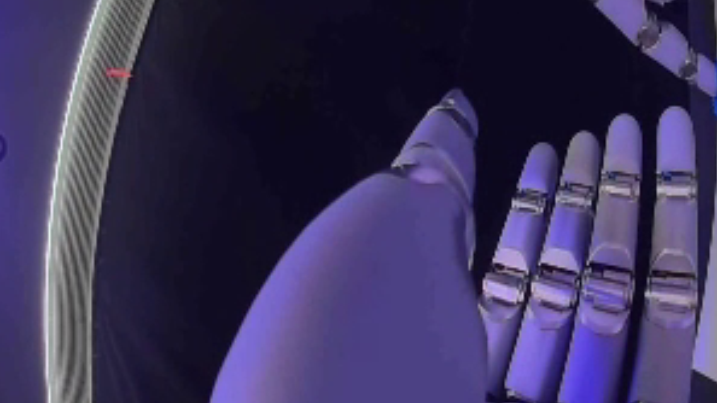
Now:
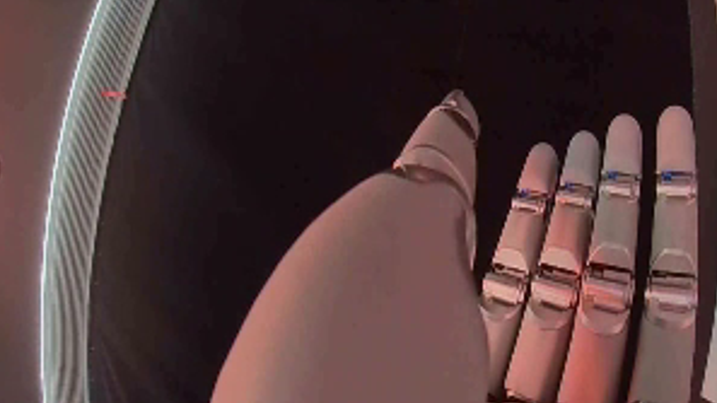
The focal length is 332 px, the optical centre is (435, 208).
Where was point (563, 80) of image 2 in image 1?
[566, 69]
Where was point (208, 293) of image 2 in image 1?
[213, 269]
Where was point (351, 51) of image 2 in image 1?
[358, 34]
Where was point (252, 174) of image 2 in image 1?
[258, 153]
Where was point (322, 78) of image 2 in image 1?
[328, 59]
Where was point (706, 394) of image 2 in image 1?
[693, 371]
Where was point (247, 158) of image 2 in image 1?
[253, 136]
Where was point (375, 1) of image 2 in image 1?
out of view
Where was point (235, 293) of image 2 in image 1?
[239, 269]
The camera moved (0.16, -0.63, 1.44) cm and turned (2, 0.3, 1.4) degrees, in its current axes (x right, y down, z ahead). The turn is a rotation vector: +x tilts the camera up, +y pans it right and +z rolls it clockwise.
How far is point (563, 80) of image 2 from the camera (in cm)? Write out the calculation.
Same point in image 1: (566, 69)
Lens distortion: too large to triangulate
Depth: about 58.2 cm
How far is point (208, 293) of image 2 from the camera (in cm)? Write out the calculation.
Same point in image 1: (213, 269)
Lens distortion: too large to triangulate
Depth: about 69.5 cm
